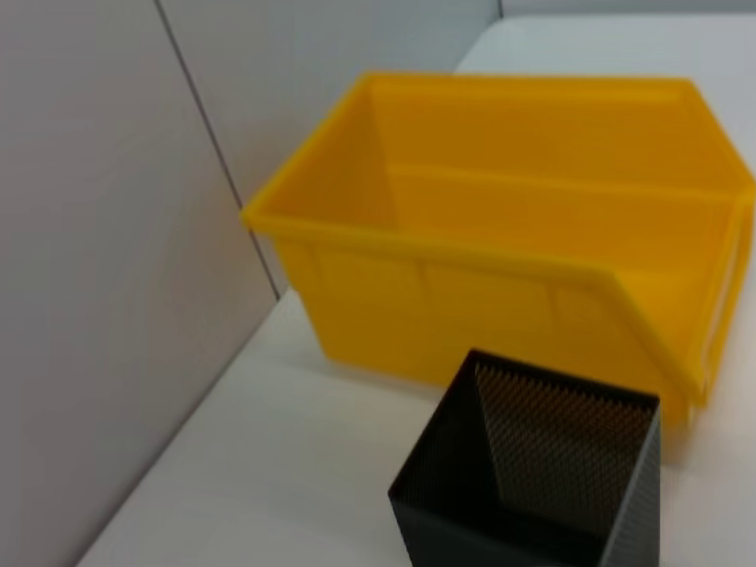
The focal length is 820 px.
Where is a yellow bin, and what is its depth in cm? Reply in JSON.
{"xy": [558, 223], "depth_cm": 48.2}
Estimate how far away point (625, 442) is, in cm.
30.8
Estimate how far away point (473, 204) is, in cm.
50.4
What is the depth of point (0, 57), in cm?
35.3
